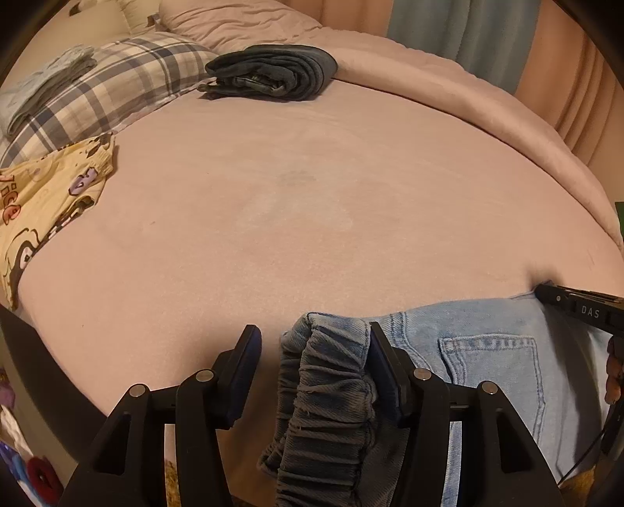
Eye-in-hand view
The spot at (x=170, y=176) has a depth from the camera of 0.206 m.
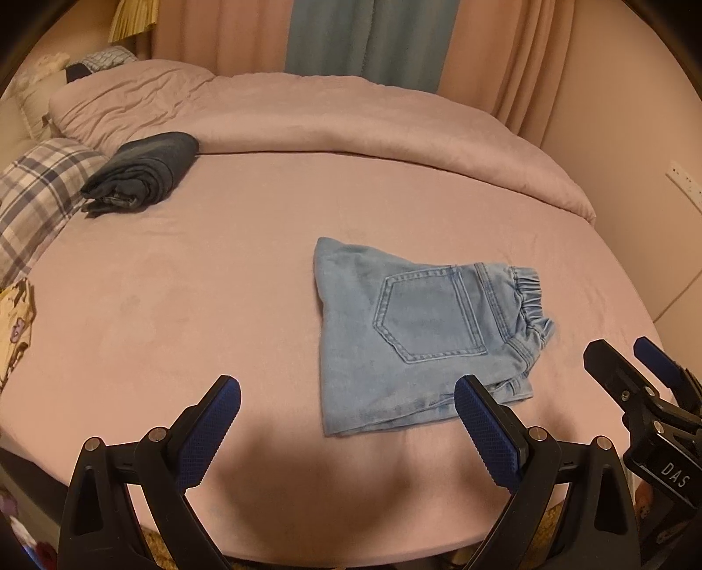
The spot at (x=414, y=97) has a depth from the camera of 0.767 m.
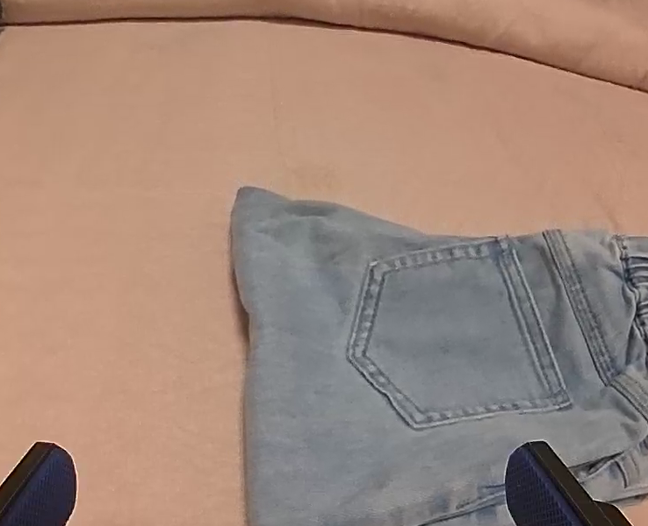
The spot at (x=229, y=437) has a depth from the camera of 0.235 m.
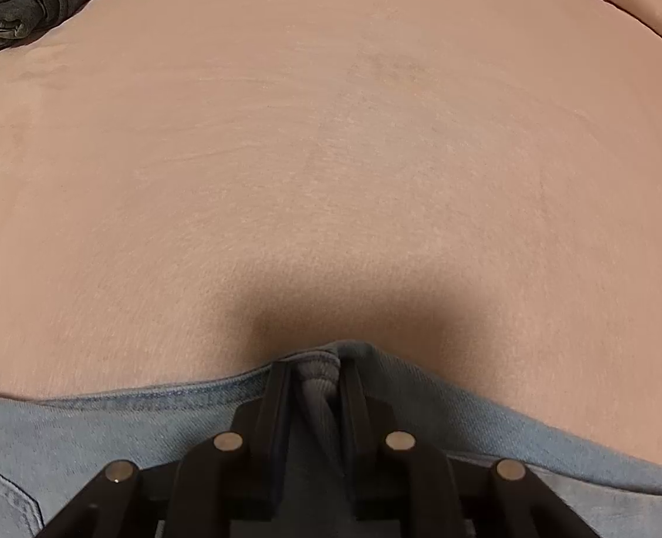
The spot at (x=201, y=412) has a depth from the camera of 0.108 m.
